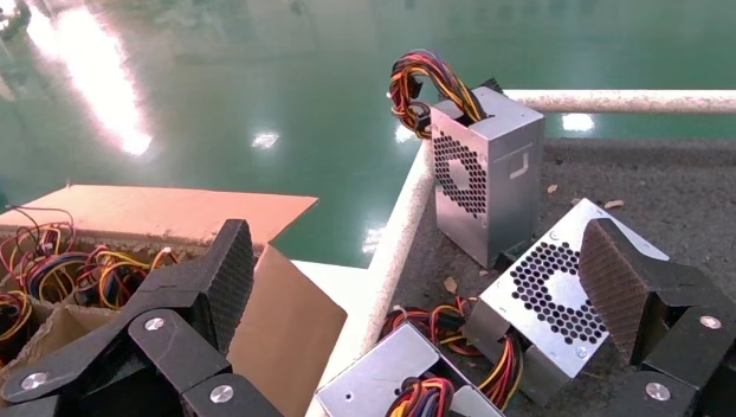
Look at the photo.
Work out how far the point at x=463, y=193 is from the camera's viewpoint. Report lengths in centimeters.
50.8 centimeters
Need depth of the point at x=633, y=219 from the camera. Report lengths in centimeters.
55.2 centimeters
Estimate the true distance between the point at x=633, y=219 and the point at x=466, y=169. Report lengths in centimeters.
21.2 centimeters
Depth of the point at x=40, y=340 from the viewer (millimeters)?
480 millimeters
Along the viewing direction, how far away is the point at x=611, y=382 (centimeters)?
40.7 centimeters
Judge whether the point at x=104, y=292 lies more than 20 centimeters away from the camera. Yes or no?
Yes
